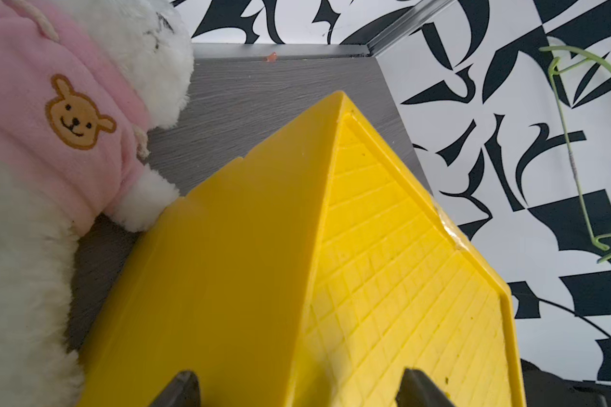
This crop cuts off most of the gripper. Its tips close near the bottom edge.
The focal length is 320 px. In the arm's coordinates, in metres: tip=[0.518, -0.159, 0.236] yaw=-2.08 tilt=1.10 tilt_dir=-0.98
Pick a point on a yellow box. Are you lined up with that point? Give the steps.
Yellow box: pixel (303, 279)
Where the gripper would land, going straight down: (294, 389)
Offset right in the image ≈ -0.006 m, ignoring height (the point only appears right of the landing spot because of the viewpoint)
Offset up in the image ≈ 0.027 m
Image right, in the arm's axes = (cos(yaw), sin(yaw)) = (cos(-2.08), sin(-2.08)) = (-0.487, -0.873)
Image up, in the arm's axes = (-sin(yaw), cos(yaw)) = (0.873, -0.487)
Move = offset right · image right + offset up · image up = -0.006 · (-0.487, -0.873) + 0.027 · (0.873, -0.487) = (0.026, -0.008) m
Target = tip + move = (0.518, -0.159) + (0.026, -0.008) = (0.544, -0.167) m
Distance to move = √(0.026² + (-0.008)²) = 0.027 m
Lined up (within 0.02 m)? 0.027 ≥ 0.02, so no
